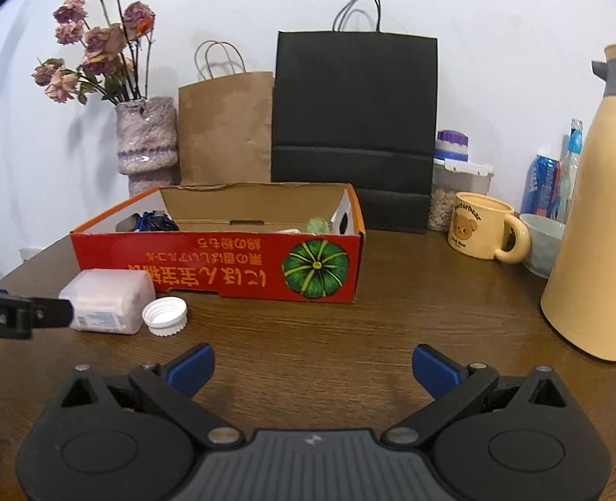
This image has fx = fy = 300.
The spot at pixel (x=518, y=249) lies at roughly 33.4 centimetres from the camera.
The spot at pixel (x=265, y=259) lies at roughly 26.8 centimetres from the camera.
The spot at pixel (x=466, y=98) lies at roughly 47.4 centimetres from the camera.
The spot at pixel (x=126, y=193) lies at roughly 67.1 centimetres from the camera.
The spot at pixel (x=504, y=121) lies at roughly 47.3 centimetres from the camera.
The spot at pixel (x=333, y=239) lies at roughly 25.5 centimetres from the camera.
